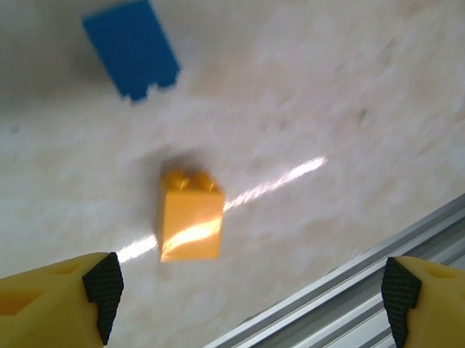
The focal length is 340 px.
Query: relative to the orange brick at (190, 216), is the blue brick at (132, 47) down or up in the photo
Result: Up.
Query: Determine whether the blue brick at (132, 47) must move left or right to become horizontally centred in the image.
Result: Right.
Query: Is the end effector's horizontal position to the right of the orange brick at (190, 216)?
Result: Yes.
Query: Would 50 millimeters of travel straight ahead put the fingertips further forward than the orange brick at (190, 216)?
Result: No.
